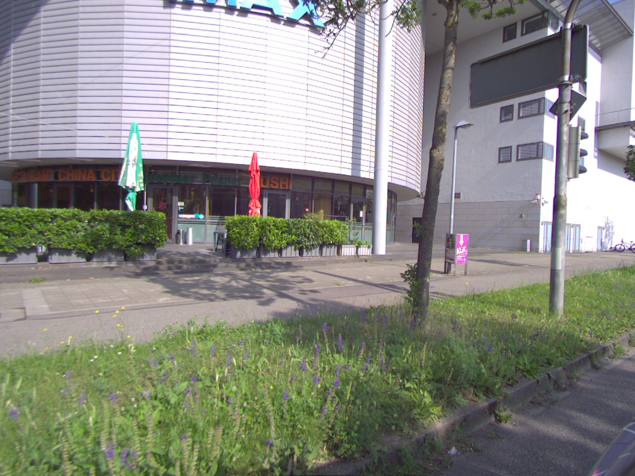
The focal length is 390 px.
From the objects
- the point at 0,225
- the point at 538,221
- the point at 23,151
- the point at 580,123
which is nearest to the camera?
the point at 580,123

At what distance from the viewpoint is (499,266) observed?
14.9 metres

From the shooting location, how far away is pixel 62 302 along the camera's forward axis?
20.9 ft

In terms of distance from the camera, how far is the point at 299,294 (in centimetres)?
789

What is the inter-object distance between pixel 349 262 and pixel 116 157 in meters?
10.0

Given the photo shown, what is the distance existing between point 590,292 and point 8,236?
12.7 metres

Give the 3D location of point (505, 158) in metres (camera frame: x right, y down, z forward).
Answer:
(16.47, -6.72, 34.44)

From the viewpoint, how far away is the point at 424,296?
26.7 feet

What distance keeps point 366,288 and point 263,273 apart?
310 centimetres

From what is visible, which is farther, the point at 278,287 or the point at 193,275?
the point at 193,275

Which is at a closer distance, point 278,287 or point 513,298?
point 513,298

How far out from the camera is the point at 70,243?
960 centimetres

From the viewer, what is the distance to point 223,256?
1262 cm

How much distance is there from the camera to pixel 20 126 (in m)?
16.6

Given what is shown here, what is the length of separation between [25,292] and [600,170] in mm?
39549

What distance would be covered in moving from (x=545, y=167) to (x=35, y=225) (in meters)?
28.4

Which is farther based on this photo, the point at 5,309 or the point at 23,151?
the point at 23,151

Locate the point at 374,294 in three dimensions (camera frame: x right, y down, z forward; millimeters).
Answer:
(1177, 1128, 8105)

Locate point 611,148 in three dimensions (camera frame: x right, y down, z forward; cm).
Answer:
(2560, -748, 3417)

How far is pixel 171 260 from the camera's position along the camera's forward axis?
446 inches

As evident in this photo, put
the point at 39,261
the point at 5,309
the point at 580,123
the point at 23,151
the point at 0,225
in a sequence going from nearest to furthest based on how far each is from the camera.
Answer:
the point at 5,309
the point at 580,123
the point at 0,225
the point at 39,261
the point at 23,151

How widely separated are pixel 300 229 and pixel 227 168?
18.6 ft

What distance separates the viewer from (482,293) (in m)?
8.01
